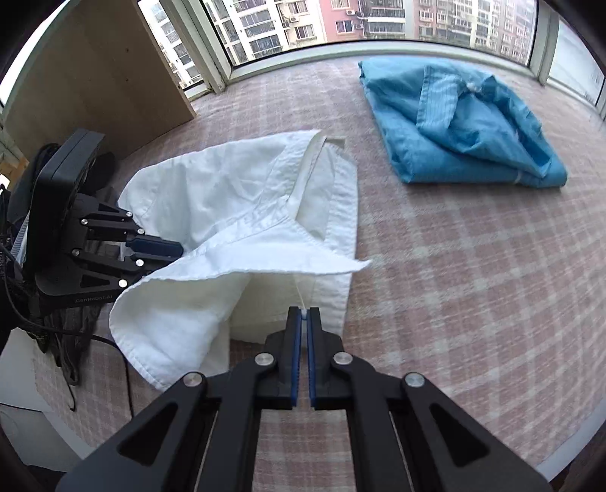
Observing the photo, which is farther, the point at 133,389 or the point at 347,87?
the point at 347,87

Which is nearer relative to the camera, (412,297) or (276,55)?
(412,297)

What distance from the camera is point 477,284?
0.169 m

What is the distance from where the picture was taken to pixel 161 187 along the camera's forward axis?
228 mm

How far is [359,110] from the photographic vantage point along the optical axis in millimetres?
290

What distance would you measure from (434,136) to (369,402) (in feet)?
0.851

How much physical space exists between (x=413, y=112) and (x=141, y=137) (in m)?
0.524

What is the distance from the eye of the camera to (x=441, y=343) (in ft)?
0.524

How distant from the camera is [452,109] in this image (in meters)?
0.193

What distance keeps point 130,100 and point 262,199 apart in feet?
1.290

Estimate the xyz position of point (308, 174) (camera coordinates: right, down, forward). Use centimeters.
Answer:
(0.6, -7.6, 21.2)

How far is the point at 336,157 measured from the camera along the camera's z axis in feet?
0.770

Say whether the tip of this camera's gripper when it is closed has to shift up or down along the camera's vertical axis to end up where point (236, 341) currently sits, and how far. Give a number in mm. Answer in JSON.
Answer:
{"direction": "down", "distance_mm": 43}

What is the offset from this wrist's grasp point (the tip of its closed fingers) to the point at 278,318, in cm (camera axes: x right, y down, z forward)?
(-2.0, 1.1, 4.0)

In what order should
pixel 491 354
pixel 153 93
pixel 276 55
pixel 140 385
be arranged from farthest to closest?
1. pixel 276 55
2. pixel 153 93
3. pixel 140 385
4. pixel 491 354

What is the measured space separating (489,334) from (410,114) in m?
0.267

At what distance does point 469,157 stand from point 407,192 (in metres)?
0.089

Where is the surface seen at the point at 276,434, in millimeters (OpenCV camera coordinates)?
(-23, 155, 156)

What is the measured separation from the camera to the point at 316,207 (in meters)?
0.212

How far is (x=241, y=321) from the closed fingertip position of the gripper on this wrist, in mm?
69

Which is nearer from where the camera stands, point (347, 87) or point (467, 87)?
point (467, 87)

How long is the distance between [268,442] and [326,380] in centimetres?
15.1

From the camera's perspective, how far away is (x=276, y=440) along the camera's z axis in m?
0.153

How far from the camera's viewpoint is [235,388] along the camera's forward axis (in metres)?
0.062

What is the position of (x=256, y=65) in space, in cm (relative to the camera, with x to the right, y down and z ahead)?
(-10.8, -44.6, 40.8)

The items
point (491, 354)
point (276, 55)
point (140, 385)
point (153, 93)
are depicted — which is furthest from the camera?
point (276, 55)

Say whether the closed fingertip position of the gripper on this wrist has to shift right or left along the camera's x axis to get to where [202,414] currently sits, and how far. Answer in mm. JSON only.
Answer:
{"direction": "left", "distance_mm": 33}
